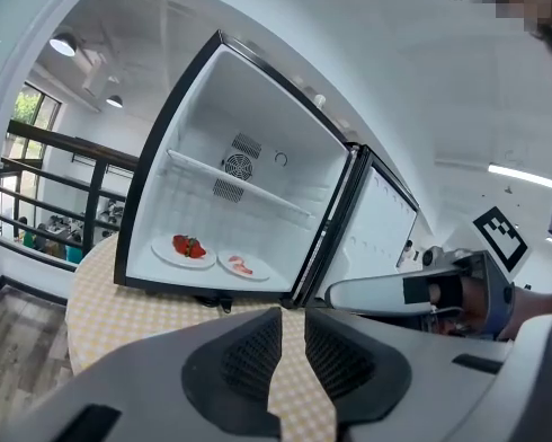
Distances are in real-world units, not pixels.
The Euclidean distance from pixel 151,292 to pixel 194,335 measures 34.0 centimetres.
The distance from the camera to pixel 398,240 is 52.9 centimetres.
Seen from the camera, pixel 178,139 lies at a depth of 33.3 centimetres.
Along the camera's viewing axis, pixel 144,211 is 24.4 centimetres out.
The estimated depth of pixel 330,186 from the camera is 43.0 centimetres.
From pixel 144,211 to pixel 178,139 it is 18.7 centimetres.
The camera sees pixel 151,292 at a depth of 30.3 centimetres.
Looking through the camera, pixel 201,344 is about 6.0 centimetres away.
